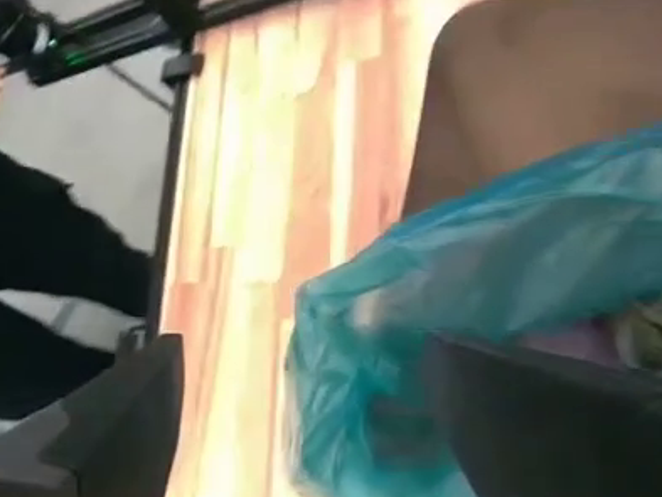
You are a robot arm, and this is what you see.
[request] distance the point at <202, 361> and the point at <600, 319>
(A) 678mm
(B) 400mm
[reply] (B) 400mm
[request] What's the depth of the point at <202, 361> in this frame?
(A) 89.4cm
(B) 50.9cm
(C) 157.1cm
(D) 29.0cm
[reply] (B) 50.9cm
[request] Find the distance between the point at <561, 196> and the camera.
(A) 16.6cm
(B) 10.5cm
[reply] (A) 16.6cm
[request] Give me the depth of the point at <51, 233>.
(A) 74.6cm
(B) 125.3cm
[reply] (A) 74.6cm
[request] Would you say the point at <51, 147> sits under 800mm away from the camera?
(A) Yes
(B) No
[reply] (B) No
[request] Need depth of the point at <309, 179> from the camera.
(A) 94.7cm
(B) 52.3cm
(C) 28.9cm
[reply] (B) 52.3cm
